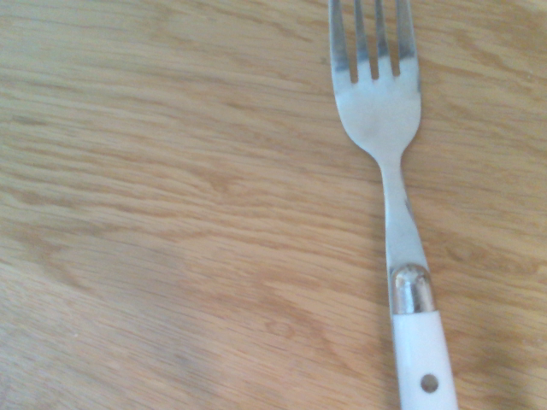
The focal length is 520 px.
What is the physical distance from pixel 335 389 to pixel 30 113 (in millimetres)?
141

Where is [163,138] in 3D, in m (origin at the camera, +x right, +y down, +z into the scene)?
(-0.038, -0.021, 0.179)

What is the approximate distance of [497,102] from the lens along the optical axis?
0.166 meters

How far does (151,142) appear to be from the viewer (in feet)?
0.588

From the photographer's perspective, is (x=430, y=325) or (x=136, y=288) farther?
(x=136, y=288)

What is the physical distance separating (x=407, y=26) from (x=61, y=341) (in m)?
0.154

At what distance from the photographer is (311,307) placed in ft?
0.539

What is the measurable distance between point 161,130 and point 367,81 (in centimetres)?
7.2

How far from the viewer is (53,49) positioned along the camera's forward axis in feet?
0.620

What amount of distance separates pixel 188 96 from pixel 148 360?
3.50 inches

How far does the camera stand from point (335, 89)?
0.562 ft

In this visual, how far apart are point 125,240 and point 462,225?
0.110 meters

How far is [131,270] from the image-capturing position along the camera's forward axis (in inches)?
6.84

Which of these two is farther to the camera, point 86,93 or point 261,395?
point 86,93

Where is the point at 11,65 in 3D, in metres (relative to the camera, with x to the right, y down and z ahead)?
(-0.096, -0.049, 0.191)

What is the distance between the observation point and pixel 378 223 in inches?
6.51

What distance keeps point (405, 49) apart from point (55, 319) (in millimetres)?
146

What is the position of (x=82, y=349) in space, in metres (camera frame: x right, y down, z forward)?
(-0.063, 0.049, 0.172)

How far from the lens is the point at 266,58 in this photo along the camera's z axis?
178 millimetres

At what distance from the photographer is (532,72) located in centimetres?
16.6

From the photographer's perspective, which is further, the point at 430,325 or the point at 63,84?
the point at 63,84
